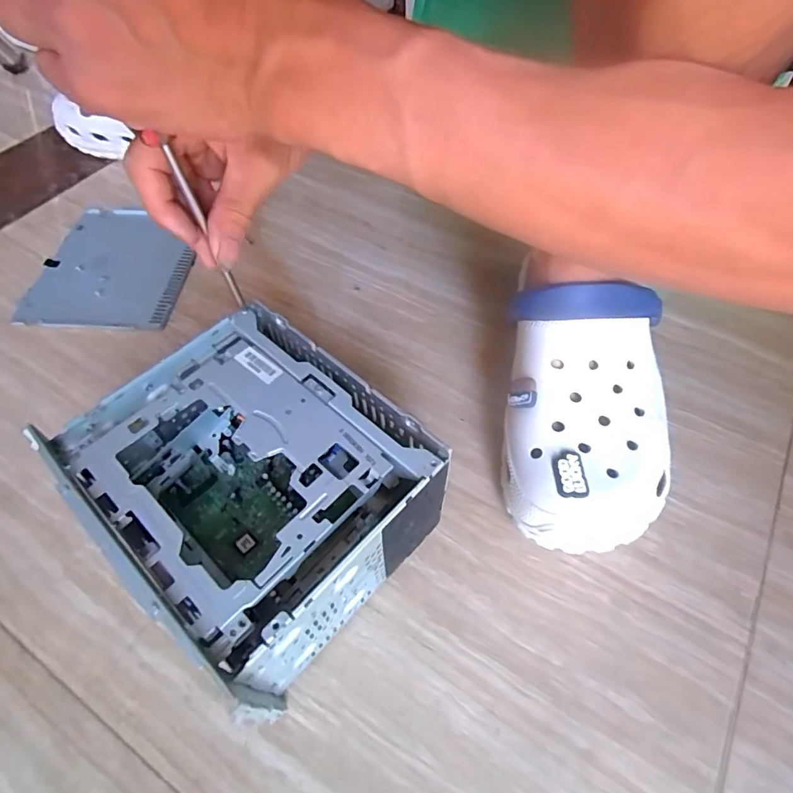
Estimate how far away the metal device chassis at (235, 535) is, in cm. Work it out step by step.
Edges: (24, 433), (286, 709)
Actual span ≈ 24.6 cm
Span in the image = √((286 - 24)² + (709 - 433)²) = 381 px
Focal length ≈ 490 px
Depth = focal length · actual span / span in the image = 490 · 24.6 / 381 = 31.6 cm
